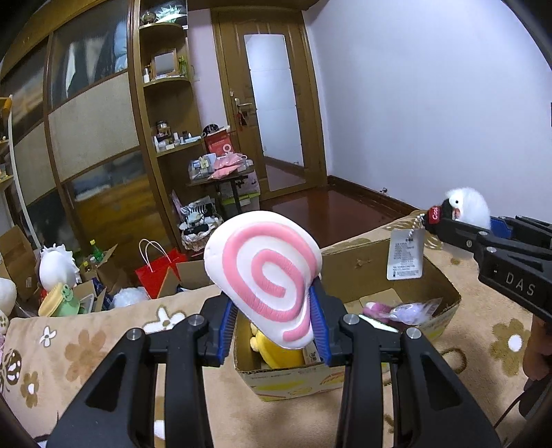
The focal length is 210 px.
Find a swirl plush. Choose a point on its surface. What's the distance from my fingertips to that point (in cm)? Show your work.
Where the fingertips would meet: at (272, 280), depth ≈ 13.1 cm
Swirl plush: at (264, 276), depth ≈ 9.7 cm
Ahead = object depth − fingertip depth = 9.7 − 13.1 = -3.4 cm
Right of the fingertips ≈ -0.4 cm
Down from the fingertips ≈ -1.1 cm
Total distance = √(ahead² + right² + down²) = √((-3.4)² + (-0.4)² + (-1.1)²) = 3.6 cm
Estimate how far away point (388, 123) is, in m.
1.25
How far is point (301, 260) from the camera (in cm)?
10.2
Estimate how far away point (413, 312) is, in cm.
17.6
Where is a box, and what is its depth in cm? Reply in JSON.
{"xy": [445, 293], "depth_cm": 18.0}
